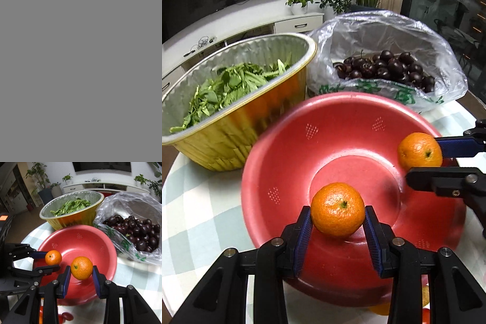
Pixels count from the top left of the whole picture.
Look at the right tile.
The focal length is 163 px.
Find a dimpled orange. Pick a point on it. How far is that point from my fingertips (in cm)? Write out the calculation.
Where the fingertips would meet: at (337, 211), depth ~ 13.1 cm
Dimpled orange: at (338, 212), depth ~ 9.8 cm
Ahead = object depth - fingertip depth = 9.8 - 13.1 = -3.3 cm
Right of the fingertips ~ 0.1 cm
Down from the fingertips ~ -0.8 cm
Total distance = sqrt(ahead**2 + right**2 + down**2) = sqrt((-3.3)**2 + 0.1**2 + (-0.8)**2) = 3.4 cm
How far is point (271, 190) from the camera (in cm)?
13.1
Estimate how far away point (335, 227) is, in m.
0.097
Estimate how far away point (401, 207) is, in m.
0.166
